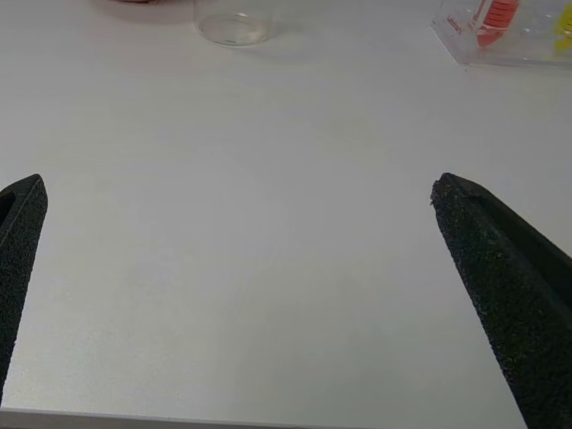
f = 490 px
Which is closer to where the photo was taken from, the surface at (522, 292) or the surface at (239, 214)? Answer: The surface at (522, 292).
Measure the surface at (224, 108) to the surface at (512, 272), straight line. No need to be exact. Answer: Approx. 0.30 m.
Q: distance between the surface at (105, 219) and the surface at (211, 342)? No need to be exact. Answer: Approx. 0.10 m.
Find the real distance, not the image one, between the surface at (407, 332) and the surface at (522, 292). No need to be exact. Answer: Approx. 0.17 m.
